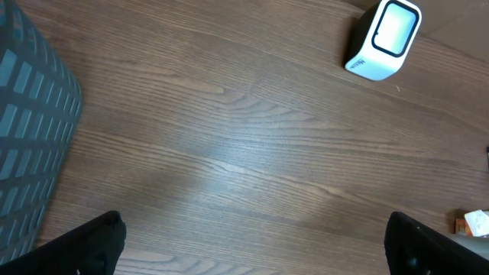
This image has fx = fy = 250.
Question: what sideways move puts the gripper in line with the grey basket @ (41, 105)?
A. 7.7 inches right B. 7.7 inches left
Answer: B. 7.7 inches left

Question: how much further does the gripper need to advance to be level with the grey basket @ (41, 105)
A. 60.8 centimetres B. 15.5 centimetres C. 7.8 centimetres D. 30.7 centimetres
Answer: B. 15.5 centimetres

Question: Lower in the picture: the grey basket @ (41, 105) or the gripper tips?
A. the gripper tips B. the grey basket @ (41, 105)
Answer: A. the gripper tips

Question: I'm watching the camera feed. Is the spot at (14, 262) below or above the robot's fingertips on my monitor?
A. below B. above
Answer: A. below

